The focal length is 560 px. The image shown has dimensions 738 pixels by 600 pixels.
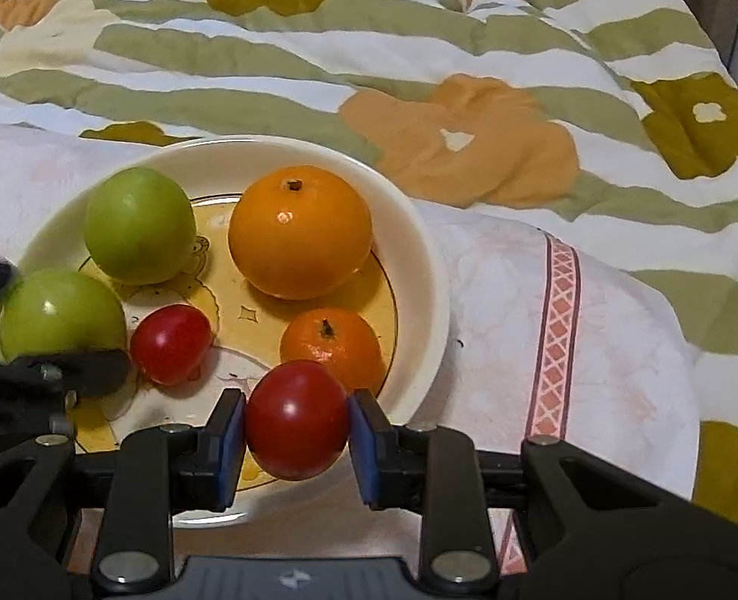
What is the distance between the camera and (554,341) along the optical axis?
0.822 feet

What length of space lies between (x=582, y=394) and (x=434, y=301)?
80 mm

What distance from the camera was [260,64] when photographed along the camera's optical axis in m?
0.701

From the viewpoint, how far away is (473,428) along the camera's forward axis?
8.91 inches

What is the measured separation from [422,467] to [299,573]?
4.6 cm

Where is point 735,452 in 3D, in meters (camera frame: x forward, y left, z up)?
(0.398, -0.317, -0.131)

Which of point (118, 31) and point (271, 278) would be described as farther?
point (118, 31)

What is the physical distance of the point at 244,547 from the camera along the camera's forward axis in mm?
193

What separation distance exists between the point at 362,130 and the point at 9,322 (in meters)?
0.489

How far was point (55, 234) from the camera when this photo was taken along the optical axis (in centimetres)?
24.8

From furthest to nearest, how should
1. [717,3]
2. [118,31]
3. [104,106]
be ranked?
1. [717,3]
2. [118,31]
3. [104,106]

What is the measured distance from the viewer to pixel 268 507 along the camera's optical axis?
16.5 centimetres

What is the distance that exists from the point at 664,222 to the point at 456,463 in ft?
1.767

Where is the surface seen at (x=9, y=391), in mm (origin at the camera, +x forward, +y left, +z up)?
(127, 94, -26)

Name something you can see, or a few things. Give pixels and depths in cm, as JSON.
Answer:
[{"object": "small red tomato", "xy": [171, 343], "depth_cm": 21.3}, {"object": "cream plate", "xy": [425, 273], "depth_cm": 23.6}, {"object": "flowered quilt", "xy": [285, 45], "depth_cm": 72.6}]

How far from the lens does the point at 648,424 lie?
214 mm

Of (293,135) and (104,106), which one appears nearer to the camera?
(293,135)

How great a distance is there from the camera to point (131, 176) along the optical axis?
23.2 cm
